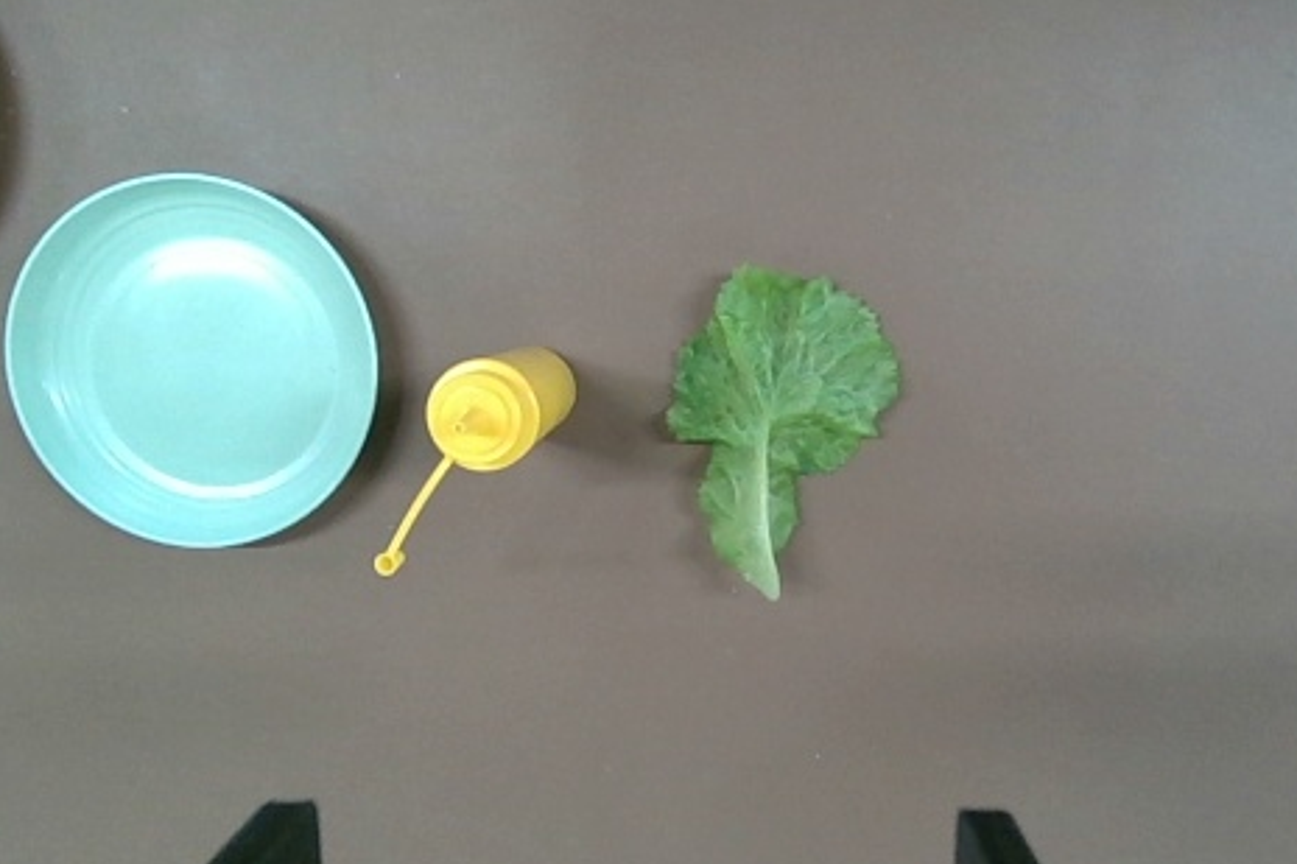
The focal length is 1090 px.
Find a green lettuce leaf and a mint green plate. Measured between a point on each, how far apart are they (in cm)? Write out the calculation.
Green lettuce leaf: at (789, 373), depth ≈ 57.7 cm
Mint green plate: at (188, 325), depth ≈ 58.5 cm
Gap across the image ≈ 32.7 cm
Depth gap = 58.5 - 57.7 = 0.8 cm
Distance = √(gap across the image² + depth gap²) = √(32.7² + 0.8²) = 32.7 cm
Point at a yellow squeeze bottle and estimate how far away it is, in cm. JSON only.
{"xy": [498, 406], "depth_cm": 44.5}
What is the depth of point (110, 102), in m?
0.57
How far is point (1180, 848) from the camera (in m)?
0.63
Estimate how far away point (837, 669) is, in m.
0.62
